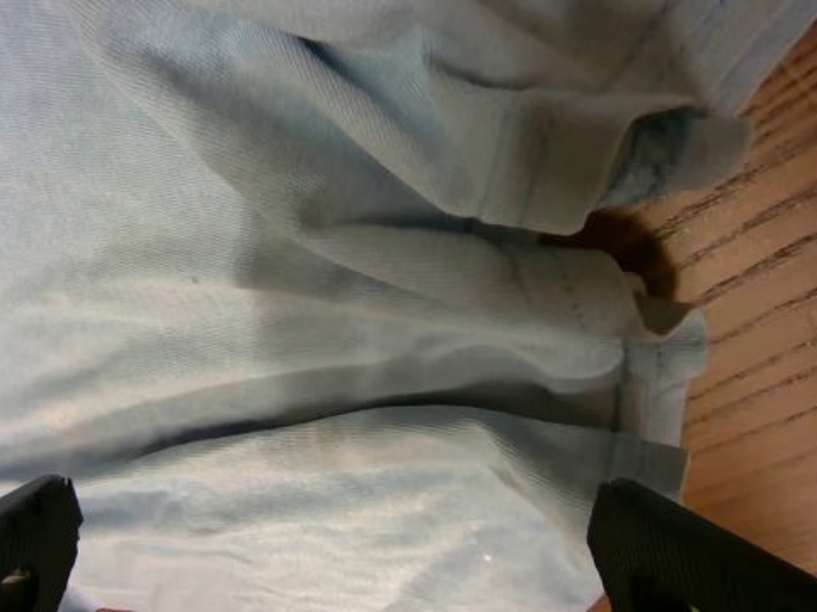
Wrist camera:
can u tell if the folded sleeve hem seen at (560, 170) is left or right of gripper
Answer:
Right.
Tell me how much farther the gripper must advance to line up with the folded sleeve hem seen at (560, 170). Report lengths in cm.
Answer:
~3.0 cm.
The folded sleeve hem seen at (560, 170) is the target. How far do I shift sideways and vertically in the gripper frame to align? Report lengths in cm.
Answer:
4.1 cm to the right and 5.1 cm up.
